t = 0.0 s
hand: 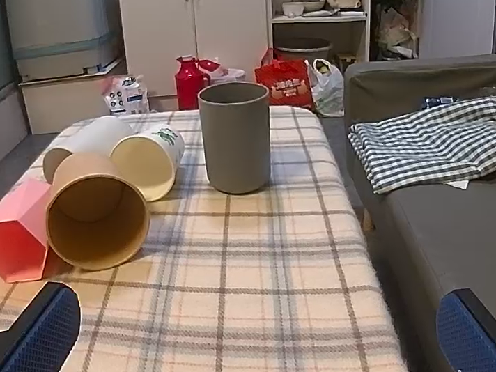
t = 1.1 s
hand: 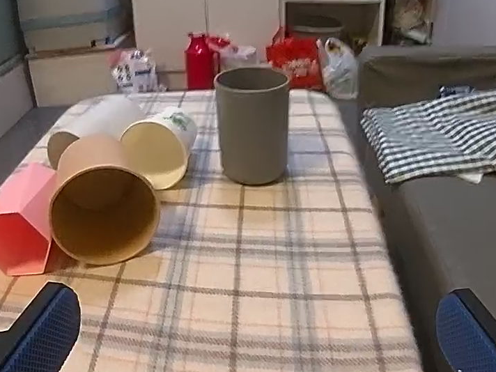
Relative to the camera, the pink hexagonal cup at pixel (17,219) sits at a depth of 289 mm.
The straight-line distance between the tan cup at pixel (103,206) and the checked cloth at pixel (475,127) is 807 mm.
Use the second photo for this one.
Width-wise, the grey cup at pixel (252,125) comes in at 66 mm.
